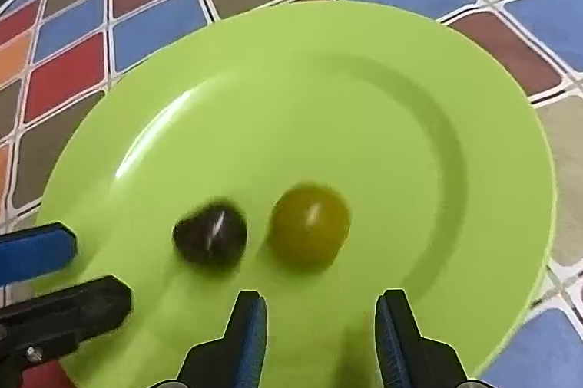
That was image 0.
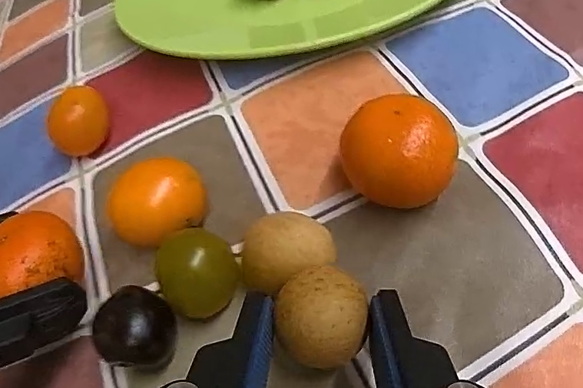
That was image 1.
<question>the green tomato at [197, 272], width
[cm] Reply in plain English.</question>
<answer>Something like 2.8 cm.</answer>
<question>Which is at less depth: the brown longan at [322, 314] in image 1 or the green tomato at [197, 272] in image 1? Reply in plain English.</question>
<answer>The brown longan is closer to the camera.</answer>
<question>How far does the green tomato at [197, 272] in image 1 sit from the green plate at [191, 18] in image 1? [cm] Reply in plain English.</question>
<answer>~16.6 cm</answer>
